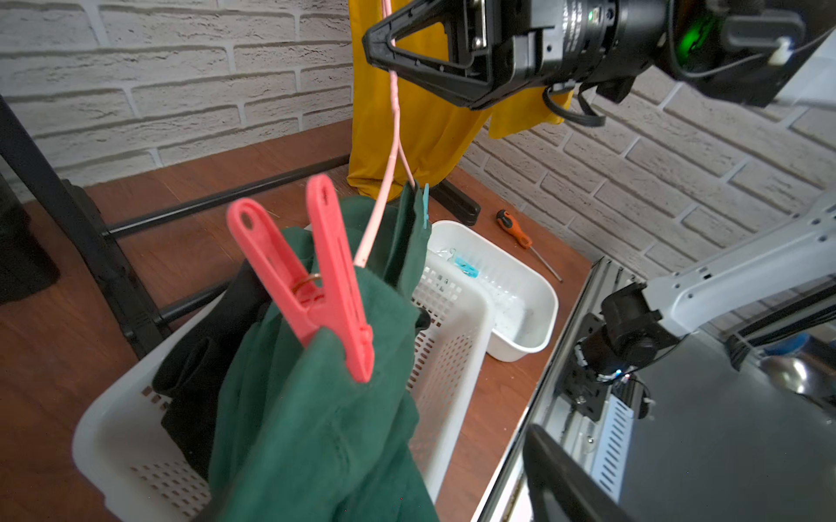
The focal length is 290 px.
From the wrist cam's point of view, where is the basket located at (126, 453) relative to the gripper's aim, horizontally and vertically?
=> left: 0.217 m; down: 0.129 m
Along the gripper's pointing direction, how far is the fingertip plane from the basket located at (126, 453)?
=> 0.077 m
